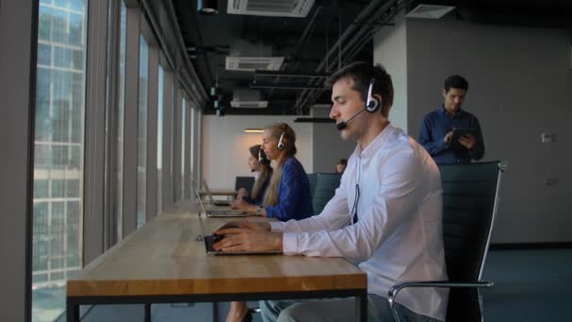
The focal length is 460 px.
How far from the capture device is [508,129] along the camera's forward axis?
6.35 m

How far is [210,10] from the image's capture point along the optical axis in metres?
3.41

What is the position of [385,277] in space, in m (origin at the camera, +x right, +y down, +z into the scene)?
(0.31, 0.36, 1.44)

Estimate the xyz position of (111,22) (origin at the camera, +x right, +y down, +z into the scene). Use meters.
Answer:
(-1.46, -1.16, 3.89)

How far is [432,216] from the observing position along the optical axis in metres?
1.45

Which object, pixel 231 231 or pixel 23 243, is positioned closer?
pixel 231 231

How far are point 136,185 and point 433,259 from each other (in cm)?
413

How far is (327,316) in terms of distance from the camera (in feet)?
4.24

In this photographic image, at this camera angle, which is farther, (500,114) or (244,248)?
(500,114)

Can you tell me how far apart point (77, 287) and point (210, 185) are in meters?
12.9

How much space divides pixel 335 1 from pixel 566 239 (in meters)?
4.61

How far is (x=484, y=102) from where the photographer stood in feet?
20.5

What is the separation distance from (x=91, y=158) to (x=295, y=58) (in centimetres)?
667

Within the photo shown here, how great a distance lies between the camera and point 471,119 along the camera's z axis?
344 cm

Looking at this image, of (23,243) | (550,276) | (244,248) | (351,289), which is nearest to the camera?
(351,289)

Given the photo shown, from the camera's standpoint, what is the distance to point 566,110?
6542 mm

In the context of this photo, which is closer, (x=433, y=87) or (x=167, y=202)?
(x=433, y=87)

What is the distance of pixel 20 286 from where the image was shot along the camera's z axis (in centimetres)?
214

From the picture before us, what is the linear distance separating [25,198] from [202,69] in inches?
360

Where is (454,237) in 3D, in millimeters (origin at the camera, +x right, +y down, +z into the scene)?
(569, 258, 1568)

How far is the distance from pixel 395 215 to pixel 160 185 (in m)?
6.98

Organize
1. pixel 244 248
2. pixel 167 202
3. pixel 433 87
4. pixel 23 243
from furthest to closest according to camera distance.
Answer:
pixel 167 202 → pixel 433 87 → pixel 23 243 → pixel 244 248

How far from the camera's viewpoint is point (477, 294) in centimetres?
144
